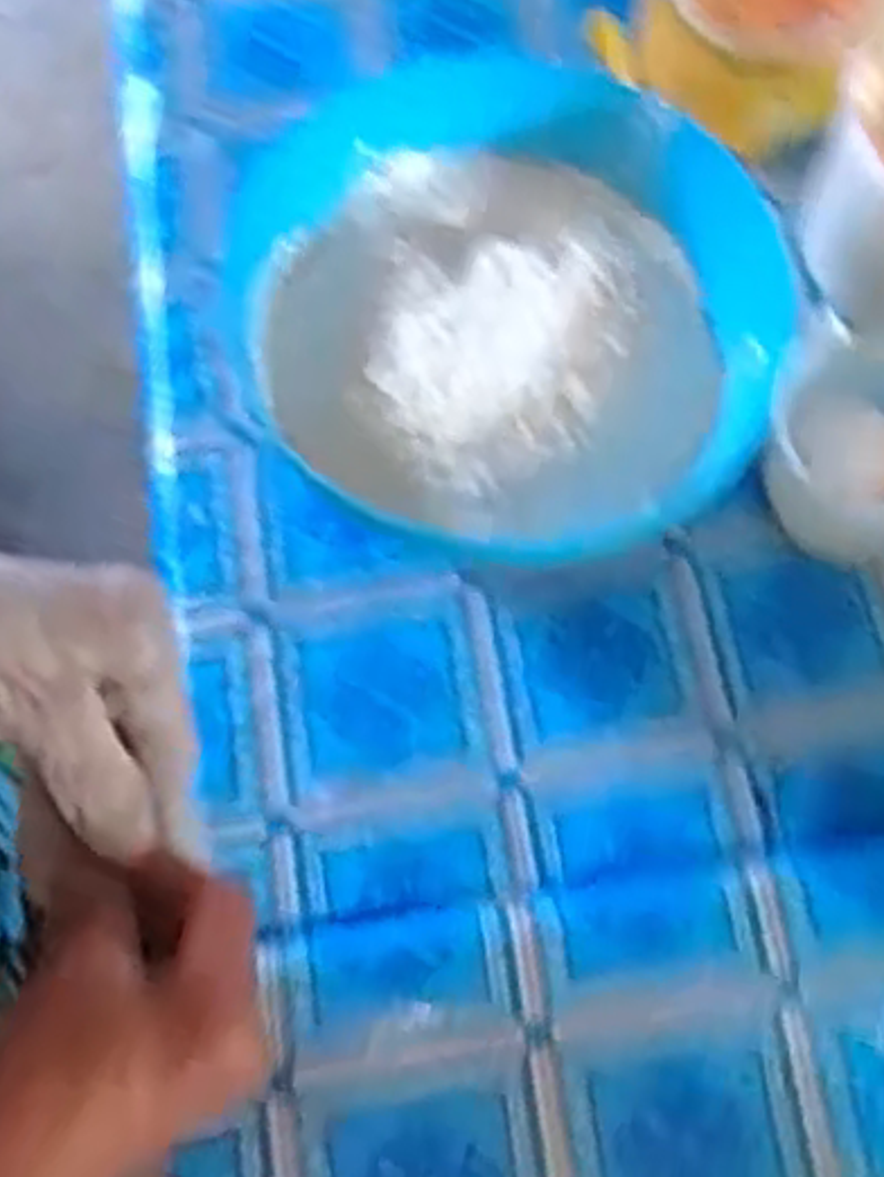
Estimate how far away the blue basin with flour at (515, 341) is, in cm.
68.0
